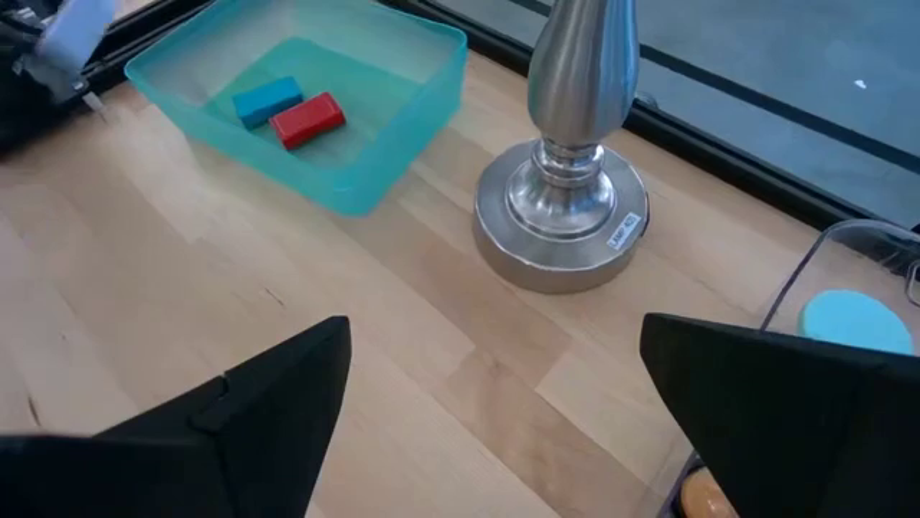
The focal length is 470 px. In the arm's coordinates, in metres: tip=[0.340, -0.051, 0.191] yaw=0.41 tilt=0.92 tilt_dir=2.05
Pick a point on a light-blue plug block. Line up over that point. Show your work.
Light-blue plug block: at (844, 318)
Where the gripper would land: (505, 466)
Gap right in the picture ≈ 0.160 m
Gap up in the picture ≈ 0.048 m
Picture right, in the arm's axes = (cos(yaw), sin(yaw)) = (cos(0.41), sin(0.41)) = (0.917, 0.399)
Picture up, in the arm's axes = (-sin(yaw), cos(yaw)) = (-0.399, 0.917)
Move = gap right × picture right + gap up × picture up = 0.160 × (0.917, 0.399) + 0.048 × (-0.399, 0.917) = (0.128, 0.108) m
Goal = tip + move = (0.340, -0.051) + (0.128, 0.108) = (0.468, 0.057) m
Length of the move = √(0.128² + 0.108²) = 0.167 m
Lined up before moving (within 0.02 m)? 0.167 ≥ 0.02, so no
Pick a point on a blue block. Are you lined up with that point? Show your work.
Blue block: at (260, 102)
Where the gripper would land: (505, 466)
Gap right in the picture ≈ -0.217 m
Gap up in the picture ≈ 0.316 m
Picture right, in the arm's axes = (cos(yaw), sin(yaw)) = (cos(0.41), sin(0.41)) = (0.917, 0.399)
Picture up, in the arm's axes = (-sin(yaw), cos(yaw)) = (-0.399, 0.917)
Move = gap right × picture right + gap up × picture up = -0.217 × (0.917, 0.399) + 0.316 × (-0.399, 0.917) = (-0.325, 0.203) m
Goal = tip + move = (0.340, -0.051) + (-0.325, 0.203) = (0.015, 0.152) m
Length of the move = √((-0.325)² + 0.203²) = 0.383 m
Lined up (within 0.02 m)? 0.383 ≥ 0.02, so no
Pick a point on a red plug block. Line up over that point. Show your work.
Red plug block: at (314, 117)
Where the gripper would land: (505, 466)
Gap right in the picture ≈ -0.162 m
Gap up in the picture ≈ 0.294 m
Picture right, in the arm's axes = (cos(yaw), sin(yaw)) = (cos(0.41), sin(0.41)) = (0.917, 0.399)
Picture up, in the arm's axes = (-sin(yaw), cos(yaw)) = (-0.399, 0.917)
Move = gap right × picture right + gap up × picture up = -0.162 × (0.917, 0.399) + 0.294 × (-0.399, 0.917) = (-0.266, 0.205) m
Goal = tip + move = (0.340, -0.051) + (-0.266, 0.205) = (0.074, 0.154) m
Length of the move = √((-0.266)² + 0.205²) = 0.336 m
Lined up before moving (within 0.02 m)? 0.336 ≥ 0.02, so no
